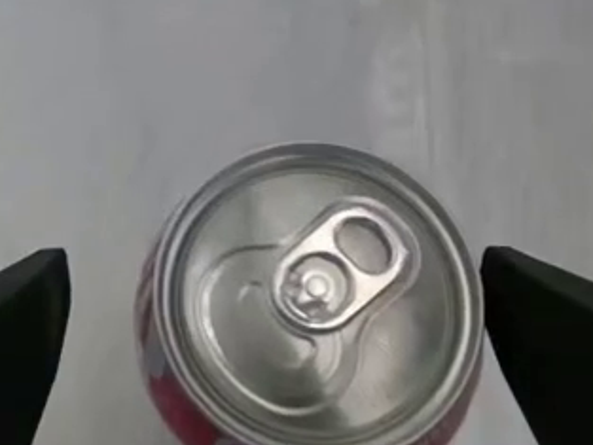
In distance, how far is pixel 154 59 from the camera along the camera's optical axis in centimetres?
26.8

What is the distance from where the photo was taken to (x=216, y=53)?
27.0 cm

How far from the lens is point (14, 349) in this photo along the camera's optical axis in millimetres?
81

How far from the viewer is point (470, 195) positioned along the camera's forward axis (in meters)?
0.253

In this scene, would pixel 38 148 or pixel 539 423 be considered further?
pixel 38 148

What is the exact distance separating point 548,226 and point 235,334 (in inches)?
7.29

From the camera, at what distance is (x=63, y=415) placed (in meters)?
0.212

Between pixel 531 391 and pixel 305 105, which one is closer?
pixel 531 391

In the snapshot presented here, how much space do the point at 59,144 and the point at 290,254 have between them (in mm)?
180

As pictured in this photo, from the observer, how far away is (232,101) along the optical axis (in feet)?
0.860

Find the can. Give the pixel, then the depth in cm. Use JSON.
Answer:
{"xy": [313, 309], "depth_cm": 10.1}

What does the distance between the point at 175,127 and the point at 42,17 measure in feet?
0.294

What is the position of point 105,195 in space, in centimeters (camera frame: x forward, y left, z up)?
(24.3, 7.8, 1.1)

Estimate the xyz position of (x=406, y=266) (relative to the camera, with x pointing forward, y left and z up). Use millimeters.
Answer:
(106, -18, -7)

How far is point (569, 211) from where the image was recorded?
0.832 ft

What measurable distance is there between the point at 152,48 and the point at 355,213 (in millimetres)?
195

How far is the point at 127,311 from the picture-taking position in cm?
22.7

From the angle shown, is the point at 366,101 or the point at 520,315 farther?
the point at 366,101
